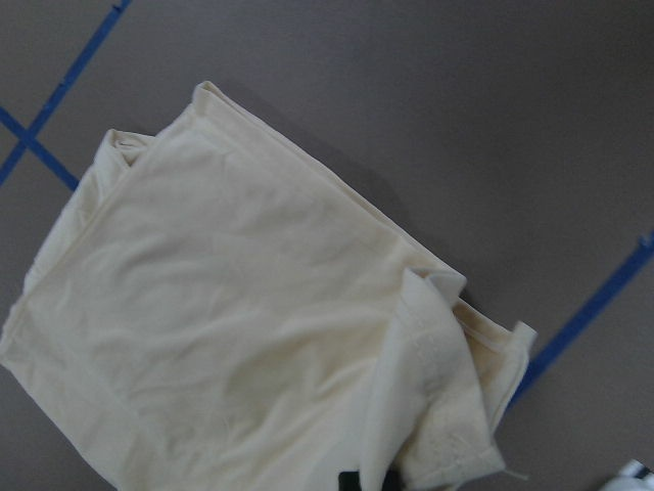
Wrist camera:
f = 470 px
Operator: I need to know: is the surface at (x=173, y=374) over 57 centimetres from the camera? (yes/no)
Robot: no
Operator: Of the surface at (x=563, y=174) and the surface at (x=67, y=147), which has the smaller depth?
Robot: the surface at (x=563, y=174)
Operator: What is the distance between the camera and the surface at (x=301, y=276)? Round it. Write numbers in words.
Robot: thirty-one centimetres
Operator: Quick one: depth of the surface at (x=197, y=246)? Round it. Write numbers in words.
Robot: thirty-three centimetres
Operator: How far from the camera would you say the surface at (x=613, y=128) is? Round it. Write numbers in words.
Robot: thirty centimetres
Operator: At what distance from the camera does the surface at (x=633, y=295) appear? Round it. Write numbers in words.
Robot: twenty-nine centimetres
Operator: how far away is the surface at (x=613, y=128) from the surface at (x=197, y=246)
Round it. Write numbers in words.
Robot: twenty-eight centimetres
